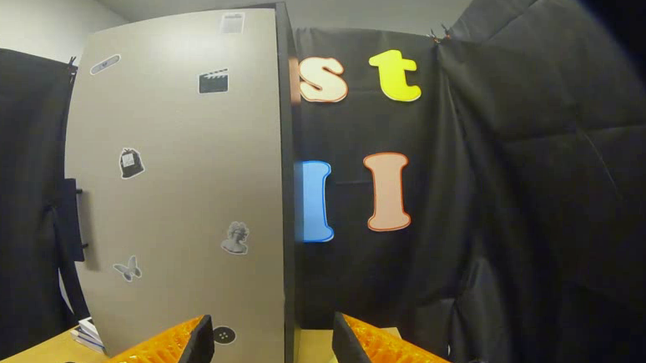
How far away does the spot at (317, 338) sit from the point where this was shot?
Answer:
~26.3 inches
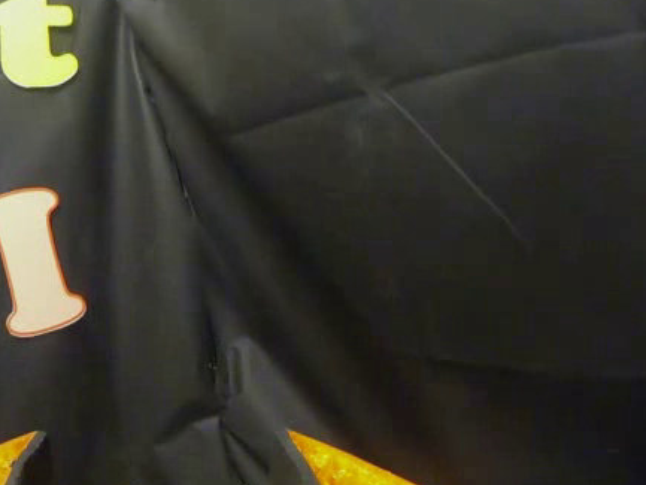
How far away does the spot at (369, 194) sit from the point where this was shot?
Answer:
~22.3 inches
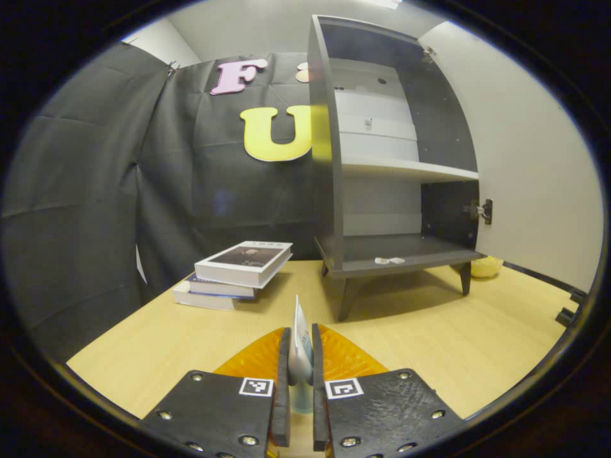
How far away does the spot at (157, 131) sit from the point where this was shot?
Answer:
~26.1 inches
